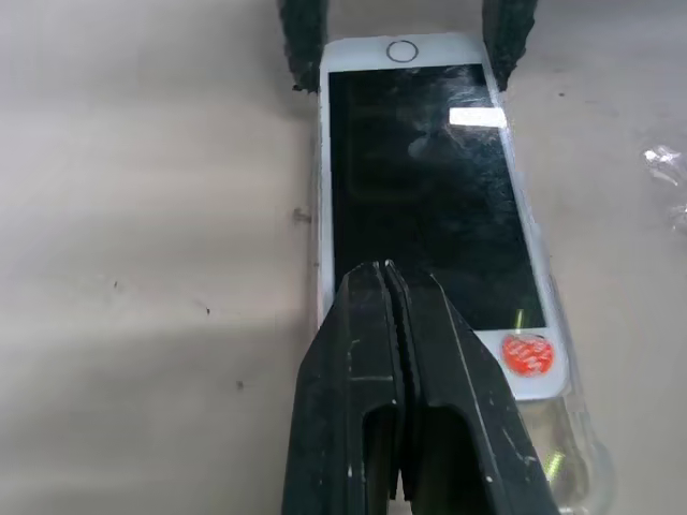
<question>Please identify which of point (389, 33) and point (438, 250) is nearest the camera.</question>
<answer>point (438, 250)</answer>
<question>please estimate depth for point (363, 70)</question>
<answer>133 mm</answer>
<question>Range to point (272, 161)?</question>
<answer>129 mm</answer>
<question>i need the depth for point (407, 320)</question>
<answer>72 mm</answer>
<question>I want to know how far point (407, 320) is from point (438, 250).</question>
<answer>36 mm</answer>
<question>Find the depth of point (424, 193).</question>
<answer>111 mm</answer>
<question>the depth at point (417, 210)?</question>
<answer>109 mm</answer>
<question>I want to know how far point (417, 210) is from point (389, 33).</question>
<answer>84 mm</answer>
